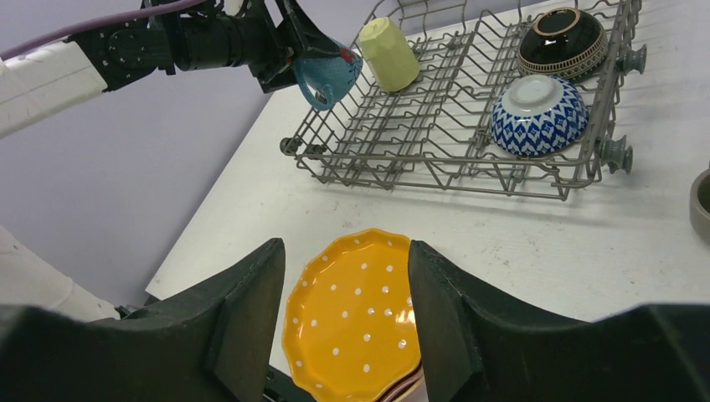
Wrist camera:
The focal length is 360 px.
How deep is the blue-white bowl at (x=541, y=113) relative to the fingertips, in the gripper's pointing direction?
26.7 cm
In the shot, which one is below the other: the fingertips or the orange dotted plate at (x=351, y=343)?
The orange dotted plate at (x=351, y=343)
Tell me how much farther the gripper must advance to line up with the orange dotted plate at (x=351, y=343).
5.1 cm
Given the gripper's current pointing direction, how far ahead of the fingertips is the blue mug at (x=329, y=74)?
38.3 cm
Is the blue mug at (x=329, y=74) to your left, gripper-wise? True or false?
True
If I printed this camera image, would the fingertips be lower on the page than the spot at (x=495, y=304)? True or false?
False
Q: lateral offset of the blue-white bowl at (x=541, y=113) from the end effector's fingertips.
Right by 22.5 cm
